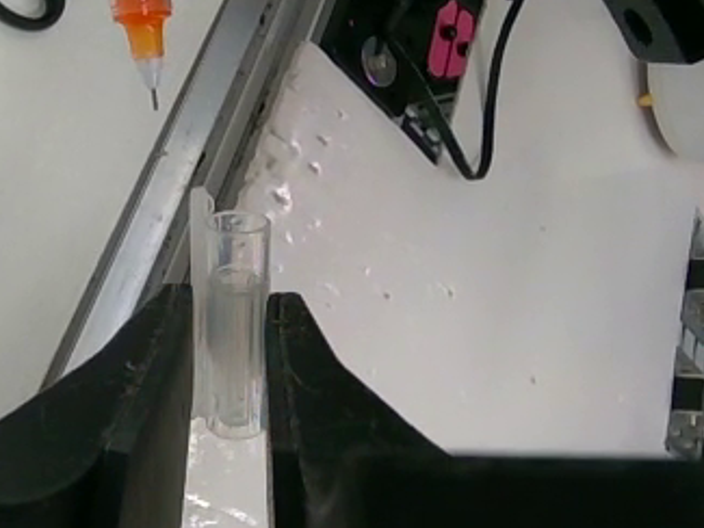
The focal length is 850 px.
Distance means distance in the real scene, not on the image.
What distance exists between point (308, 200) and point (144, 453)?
0.350 meters

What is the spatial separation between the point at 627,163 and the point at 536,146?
0.147 metres

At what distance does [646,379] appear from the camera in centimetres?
73.0

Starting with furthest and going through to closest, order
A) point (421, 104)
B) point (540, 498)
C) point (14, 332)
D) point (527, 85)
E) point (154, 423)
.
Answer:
1. point (527, 85)
2. point (421, 104)
3. point (14, 332)
4. point (154, 423)
5. point (540, 498)

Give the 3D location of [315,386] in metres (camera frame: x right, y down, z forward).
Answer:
(-0.004, 0.014, 0.099)

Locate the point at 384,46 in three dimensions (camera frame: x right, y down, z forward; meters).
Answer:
(0.018, -0.123, 0.476)

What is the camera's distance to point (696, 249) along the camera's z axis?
2.700 feet

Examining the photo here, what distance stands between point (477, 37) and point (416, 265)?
0.165m

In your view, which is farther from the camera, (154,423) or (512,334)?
(512,334)

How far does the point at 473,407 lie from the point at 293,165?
0.206 metres

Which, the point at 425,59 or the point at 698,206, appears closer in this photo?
the point at 425,59

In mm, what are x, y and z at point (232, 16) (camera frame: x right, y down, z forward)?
(-58, -121, 405)

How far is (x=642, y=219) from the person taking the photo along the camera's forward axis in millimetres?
743

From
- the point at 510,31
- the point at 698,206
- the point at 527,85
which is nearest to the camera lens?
the point at 510,31

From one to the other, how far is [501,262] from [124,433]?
1.647 feet

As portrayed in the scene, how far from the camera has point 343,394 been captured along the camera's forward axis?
97mm

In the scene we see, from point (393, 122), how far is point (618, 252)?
0.964 feet

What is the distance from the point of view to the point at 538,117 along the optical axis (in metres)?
0.616

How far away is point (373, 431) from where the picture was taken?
8.6cm

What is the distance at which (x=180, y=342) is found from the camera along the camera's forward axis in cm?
12.1

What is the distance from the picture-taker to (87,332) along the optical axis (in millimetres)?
336

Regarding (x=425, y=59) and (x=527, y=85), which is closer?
(x=425, y=59)

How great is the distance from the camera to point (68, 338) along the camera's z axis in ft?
1.080
